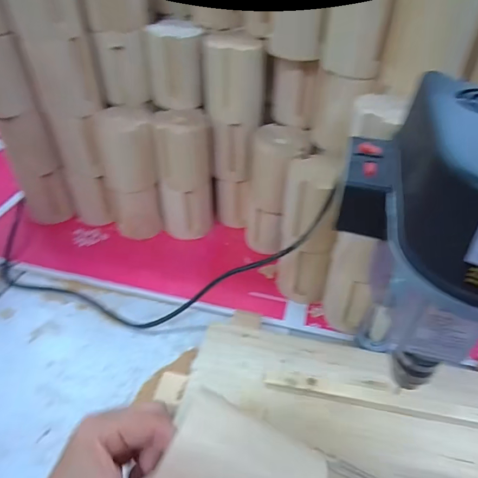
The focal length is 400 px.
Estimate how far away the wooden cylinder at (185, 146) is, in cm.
59.4
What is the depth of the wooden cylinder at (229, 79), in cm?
55.2
